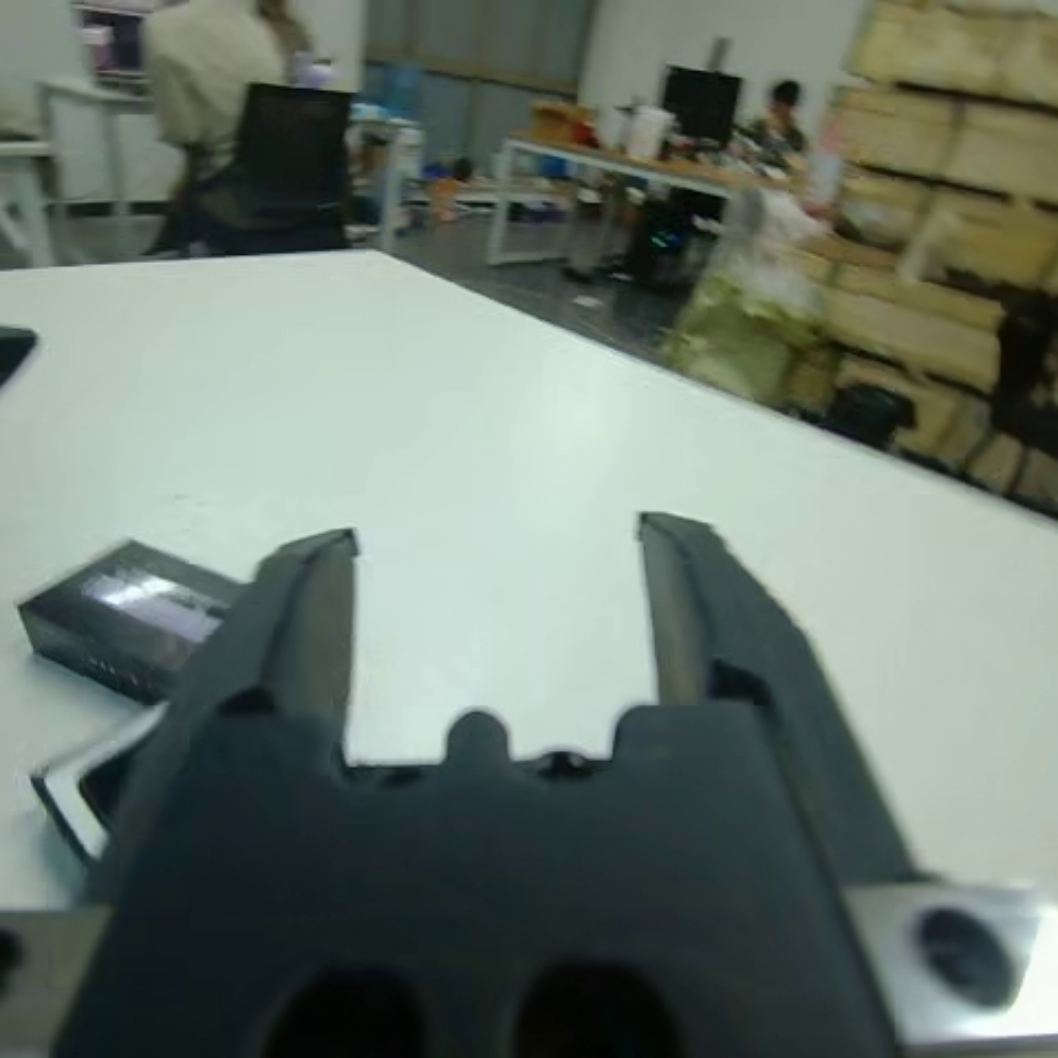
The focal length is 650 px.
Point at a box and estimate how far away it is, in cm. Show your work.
Pixel: (131, 616)
Edges: (93, 678), (154, 550)
Apparent size = √((154 − 93)² + (678 − 550)²) = 142 px
True size ≈ 5.8 cm
Depth = focal length × true size ÷ apparent size = 650 × 5.8 ÷ 142 = 26.5 cm
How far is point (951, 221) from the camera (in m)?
2.193
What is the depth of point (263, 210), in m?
2.089
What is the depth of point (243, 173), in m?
1.991
